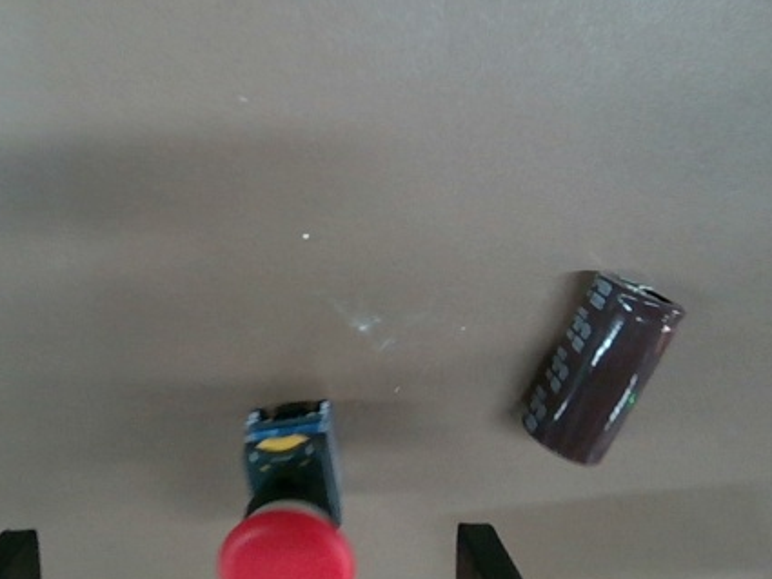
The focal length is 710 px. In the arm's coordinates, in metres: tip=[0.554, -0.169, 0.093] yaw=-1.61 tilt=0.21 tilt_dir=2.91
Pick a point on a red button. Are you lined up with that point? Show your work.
Red button: pixel (284, 570)
Spot straight below the gripper: (278, 367)
Error right in the image ~ 0.006 m
Error up in the image ~ -0.027 m
Image right, in the arm's axes = (cos(yaw), sin(yaw)) = (cos(-1.61), sin(-1.61)) = (-0.039, -0.999)
Image up, in the arm's axes = (-sin(yaw), cos(yaw)) = (0.999, -0.039)
Move = error right * image right + error up * image up = 0.006 * (-0.039, -0.999) + (-0.027) * (0.999, -0.039) = (-0.027, -0.005) m
Goal = tip + move = (0.554, -0.169) + (-0.027, -0.005) = (0.527, -0.174) m
Distance to move = sqrt((-0.027)**2 + (-0.005)**2) = 0.027 m
Lined up (within 0.02 m)? 0.027 >= 0.02, so no
